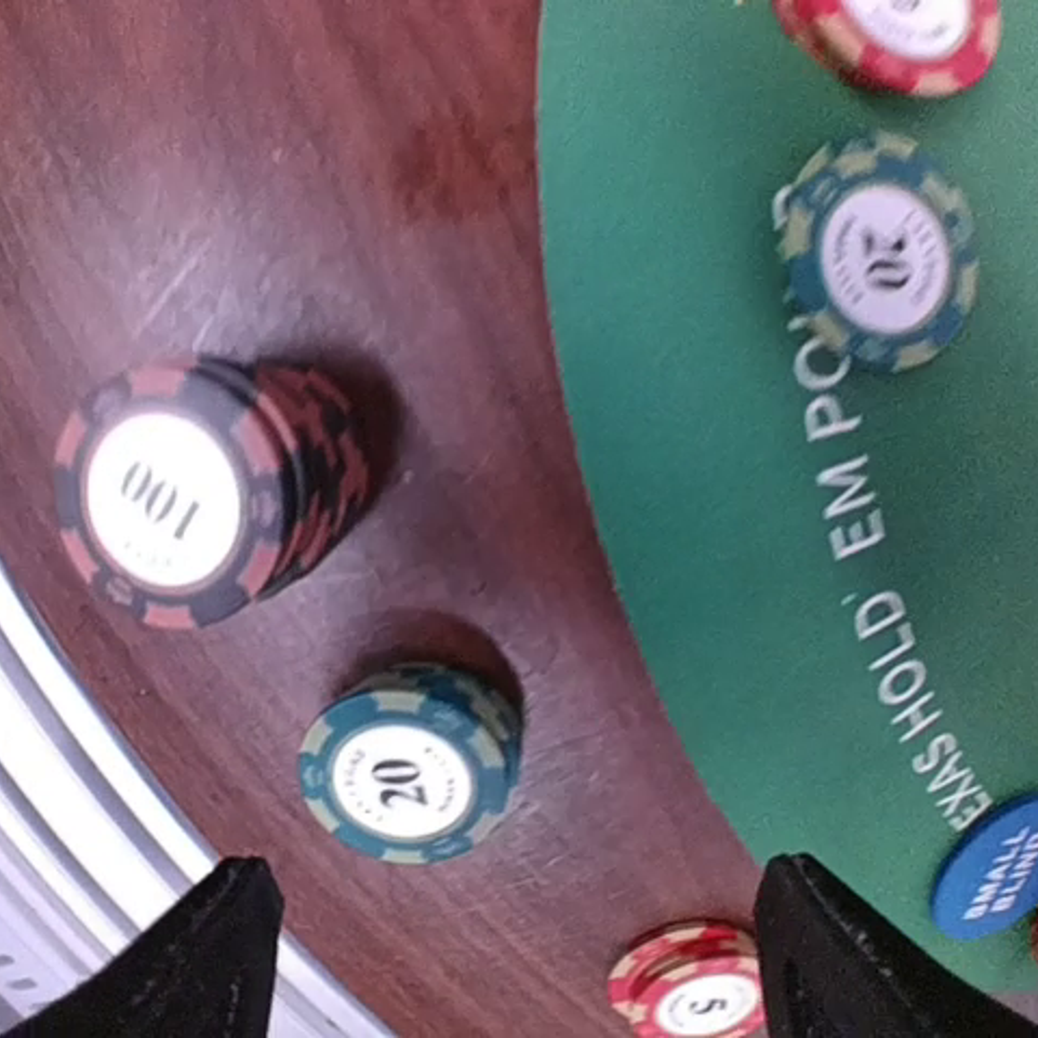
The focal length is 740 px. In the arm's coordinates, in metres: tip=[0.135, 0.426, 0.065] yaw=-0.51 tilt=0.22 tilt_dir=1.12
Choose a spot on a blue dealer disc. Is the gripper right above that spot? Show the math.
Blue dealer disc: pixel (1002, 861)
Spot straight below the gripper: (519, 788)
Gap right in the image ≈ 0.128 m
Gap up in the image ≈ -0.050 m
Image right, in the arm's axes = (cos(yaw), sin(yaw)) = (cos(-0.51), sin(-0.51)) = (0.873, -0.488)
Image up, in the arm's axes = (-sin(yaw), cos(yaw)) = (0.488, 0.873)
Move = gap right × image right + gap up × image up = 0.128 × (0.873, -0.488) + (-0.050) × (0.488, 0.873) = (0.087, -0.106) m
New position = tip + move = (0.135, 0.426) + (0.087, -0.106) = (0.222, 0.320) m
Length of the move = √(0.087² + (-0.106)²) = 0.137 m
Lined up (within 0.02 m)? 0.137 ≥ 0.02, so no
